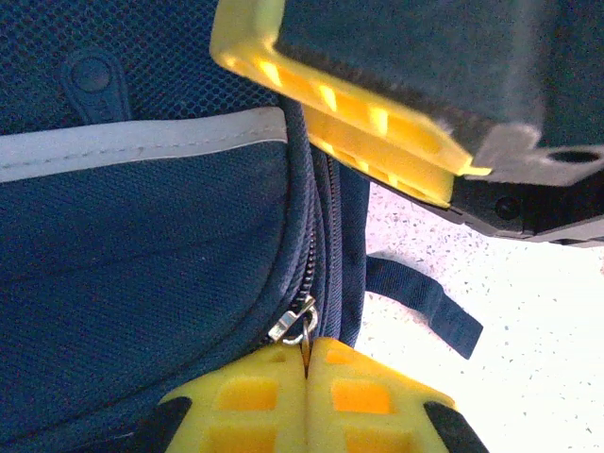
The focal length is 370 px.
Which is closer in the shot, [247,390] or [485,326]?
[247,390]

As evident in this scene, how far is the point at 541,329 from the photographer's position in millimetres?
255

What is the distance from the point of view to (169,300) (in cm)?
8.4

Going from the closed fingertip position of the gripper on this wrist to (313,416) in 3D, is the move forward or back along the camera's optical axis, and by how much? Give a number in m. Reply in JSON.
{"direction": "back", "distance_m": 0.034}

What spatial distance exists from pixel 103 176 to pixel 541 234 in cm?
10.1

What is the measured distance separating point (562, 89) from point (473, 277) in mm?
221

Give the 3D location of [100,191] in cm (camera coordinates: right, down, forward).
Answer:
(-4.6, -0.8, 8.4)

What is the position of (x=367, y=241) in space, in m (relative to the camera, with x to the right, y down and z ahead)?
(0.040, 0.009, 0.222)

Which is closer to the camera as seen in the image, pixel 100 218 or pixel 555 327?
pixel 100 218

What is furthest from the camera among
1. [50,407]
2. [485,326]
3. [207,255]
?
[485,326]

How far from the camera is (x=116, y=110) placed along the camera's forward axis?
0.280 ft

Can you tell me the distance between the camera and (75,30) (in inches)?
3.19

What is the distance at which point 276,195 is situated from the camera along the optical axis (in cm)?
9.5

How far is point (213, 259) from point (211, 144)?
0.093ft

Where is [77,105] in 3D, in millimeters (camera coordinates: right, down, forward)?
(-51, -28, 83)

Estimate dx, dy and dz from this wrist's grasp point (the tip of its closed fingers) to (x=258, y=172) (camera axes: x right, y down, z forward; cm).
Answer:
(-1.2, -4.8, 0.1)

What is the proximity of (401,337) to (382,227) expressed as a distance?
0.067 m

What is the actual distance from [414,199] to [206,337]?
0.071 m

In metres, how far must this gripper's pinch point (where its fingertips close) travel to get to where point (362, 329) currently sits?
0.128

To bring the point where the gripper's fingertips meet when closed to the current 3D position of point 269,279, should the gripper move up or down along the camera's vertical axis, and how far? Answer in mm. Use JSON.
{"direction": "up", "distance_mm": 21}

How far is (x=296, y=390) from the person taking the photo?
0.066 meters

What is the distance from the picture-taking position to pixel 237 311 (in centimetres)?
8.2

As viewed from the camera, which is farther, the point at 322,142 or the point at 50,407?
the point at 322,142

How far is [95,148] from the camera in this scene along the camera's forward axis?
0.274 feet

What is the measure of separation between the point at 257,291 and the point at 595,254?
1.014 feet

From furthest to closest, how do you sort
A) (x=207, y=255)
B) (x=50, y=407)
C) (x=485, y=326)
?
(x=485, y=326), (x=207, y=255), (x=50, y=407)

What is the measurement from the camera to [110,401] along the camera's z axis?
0.070 metres
